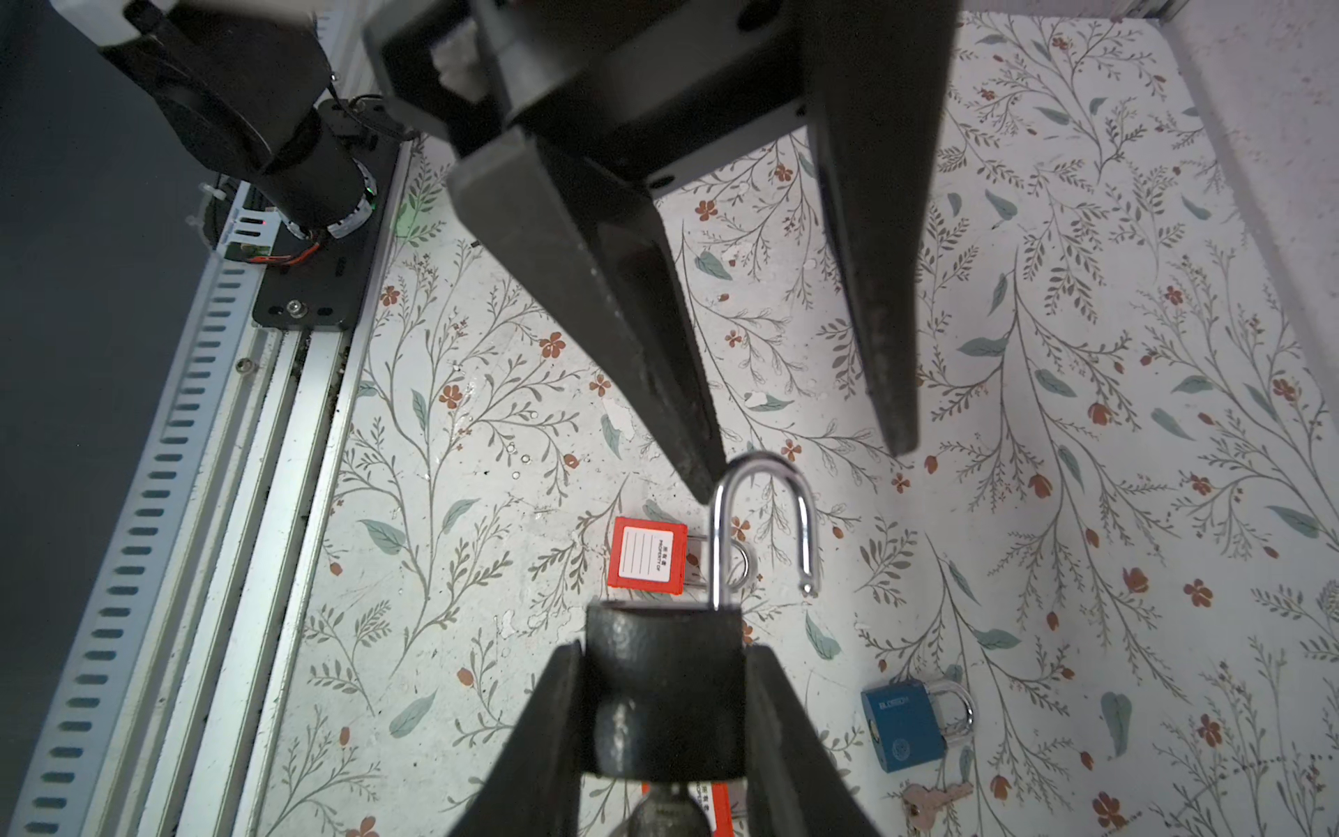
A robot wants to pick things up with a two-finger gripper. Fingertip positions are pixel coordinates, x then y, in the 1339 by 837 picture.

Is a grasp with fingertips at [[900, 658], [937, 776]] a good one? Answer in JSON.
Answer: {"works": true}

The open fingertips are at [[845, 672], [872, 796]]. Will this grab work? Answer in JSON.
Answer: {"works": false, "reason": "slips"}

